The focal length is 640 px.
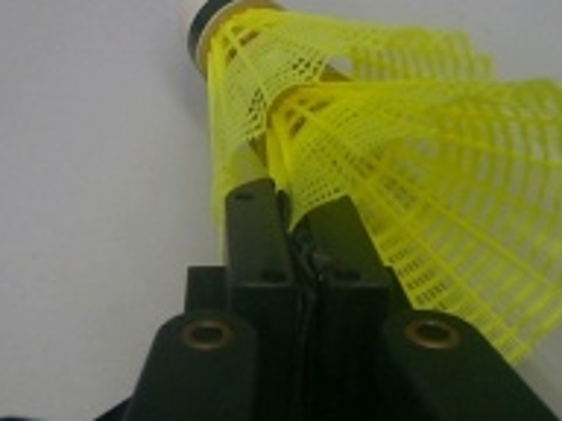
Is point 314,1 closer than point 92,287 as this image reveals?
No

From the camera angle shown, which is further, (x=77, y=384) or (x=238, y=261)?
(x=77, y=384)

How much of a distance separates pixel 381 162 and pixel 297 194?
0.143 ft

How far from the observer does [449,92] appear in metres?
0.132

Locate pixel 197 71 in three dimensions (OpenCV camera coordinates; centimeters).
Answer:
(-2.4, -4.0, 18.0)

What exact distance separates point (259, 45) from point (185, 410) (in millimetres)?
93

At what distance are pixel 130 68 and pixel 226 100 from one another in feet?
0.194

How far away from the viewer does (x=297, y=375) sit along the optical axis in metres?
0.081

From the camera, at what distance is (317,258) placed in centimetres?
8.6

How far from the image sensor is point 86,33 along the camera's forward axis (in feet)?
0.622

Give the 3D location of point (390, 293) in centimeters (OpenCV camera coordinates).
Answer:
(1.4, 1.1, 8.3)

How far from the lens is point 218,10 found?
0.509 ft

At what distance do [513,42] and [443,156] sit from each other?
0.048m

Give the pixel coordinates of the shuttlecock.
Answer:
(373, 153)

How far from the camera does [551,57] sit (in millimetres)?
172

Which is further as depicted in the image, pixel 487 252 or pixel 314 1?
pixel 314 1

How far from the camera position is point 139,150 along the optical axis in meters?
0.172

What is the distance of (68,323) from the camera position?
0.155 metres
